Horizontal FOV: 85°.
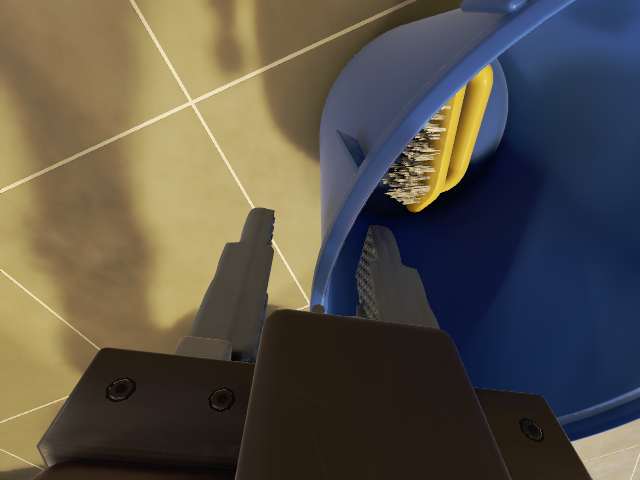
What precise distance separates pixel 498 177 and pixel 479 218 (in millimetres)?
51

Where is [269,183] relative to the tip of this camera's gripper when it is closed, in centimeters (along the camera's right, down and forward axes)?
(-5.5, -6.4, 23.1)

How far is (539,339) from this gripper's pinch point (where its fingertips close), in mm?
235

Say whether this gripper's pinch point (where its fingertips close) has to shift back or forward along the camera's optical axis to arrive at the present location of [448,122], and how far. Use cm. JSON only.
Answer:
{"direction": "forward", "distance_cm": 15.9}

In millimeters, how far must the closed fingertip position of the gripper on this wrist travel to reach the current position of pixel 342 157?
49

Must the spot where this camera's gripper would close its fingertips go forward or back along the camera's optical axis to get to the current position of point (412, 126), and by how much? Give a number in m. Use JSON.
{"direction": "back", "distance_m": 0.055}

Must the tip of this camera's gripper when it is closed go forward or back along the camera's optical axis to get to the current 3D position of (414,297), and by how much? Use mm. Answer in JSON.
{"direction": "back", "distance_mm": 44}

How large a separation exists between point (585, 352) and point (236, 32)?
38.6cm

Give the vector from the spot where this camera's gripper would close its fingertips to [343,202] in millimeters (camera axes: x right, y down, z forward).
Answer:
(9, -14, -38)

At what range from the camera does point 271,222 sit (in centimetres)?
13.9

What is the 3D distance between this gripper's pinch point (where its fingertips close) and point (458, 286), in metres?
0.234

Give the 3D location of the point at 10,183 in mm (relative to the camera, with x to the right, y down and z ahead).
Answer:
(-314, -57, 354)

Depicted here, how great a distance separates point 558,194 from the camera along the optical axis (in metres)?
0.325

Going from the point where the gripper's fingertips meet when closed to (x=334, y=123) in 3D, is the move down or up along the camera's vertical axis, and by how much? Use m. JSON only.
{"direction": "up", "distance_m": 0.082}

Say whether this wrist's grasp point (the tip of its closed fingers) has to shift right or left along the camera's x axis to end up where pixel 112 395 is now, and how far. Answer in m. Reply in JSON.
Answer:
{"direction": "left", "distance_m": 0.035}

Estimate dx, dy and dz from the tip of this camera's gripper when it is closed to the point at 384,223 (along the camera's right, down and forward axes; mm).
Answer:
(78, -21, 255)

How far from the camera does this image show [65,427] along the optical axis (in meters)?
0.055

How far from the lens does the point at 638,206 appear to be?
0.264m

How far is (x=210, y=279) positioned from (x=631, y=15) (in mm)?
443

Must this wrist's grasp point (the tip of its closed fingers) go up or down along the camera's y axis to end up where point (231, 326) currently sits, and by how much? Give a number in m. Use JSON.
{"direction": "down", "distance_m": 0.021}
